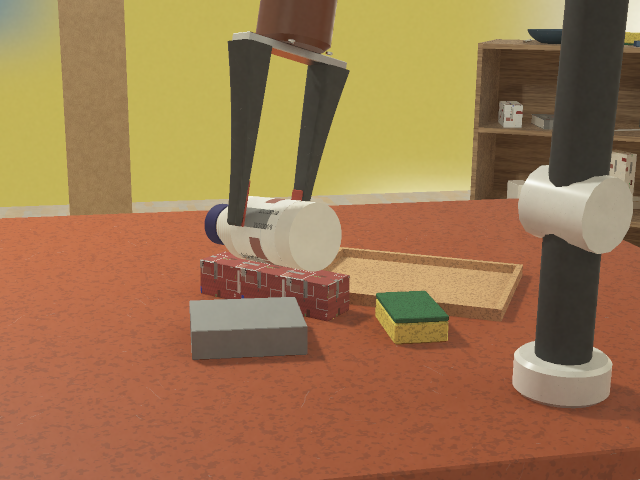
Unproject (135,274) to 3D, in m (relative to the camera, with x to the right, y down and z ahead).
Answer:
(-0.239, 0.045, 1.231)

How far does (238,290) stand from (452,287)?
26.8 centimetres

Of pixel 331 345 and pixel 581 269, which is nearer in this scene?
pixel 581 269

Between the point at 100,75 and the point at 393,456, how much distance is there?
3.727 m

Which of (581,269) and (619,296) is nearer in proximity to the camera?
(581,269)

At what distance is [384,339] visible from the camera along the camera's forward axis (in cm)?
101.0

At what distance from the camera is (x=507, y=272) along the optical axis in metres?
1.244

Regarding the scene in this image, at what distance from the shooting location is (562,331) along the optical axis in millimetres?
845

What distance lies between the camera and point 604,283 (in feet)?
3.987

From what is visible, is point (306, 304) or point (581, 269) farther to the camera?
point (306, 304)

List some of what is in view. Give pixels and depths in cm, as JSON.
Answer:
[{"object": "tray", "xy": [433, 275], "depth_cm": 123.1}, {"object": "sponge", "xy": [411, 317], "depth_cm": 99.0}]

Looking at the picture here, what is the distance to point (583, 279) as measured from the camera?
832 mm

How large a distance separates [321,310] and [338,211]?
552 mm

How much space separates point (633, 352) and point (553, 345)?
173 millimetres

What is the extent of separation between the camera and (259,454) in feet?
2.478

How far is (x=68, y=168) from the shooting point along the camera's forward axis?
4289 mm

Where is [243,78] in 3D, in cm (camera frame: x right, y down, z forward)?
(-5.0, -10.7, 62.6)

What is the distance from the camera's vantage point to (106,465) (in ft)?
2.412
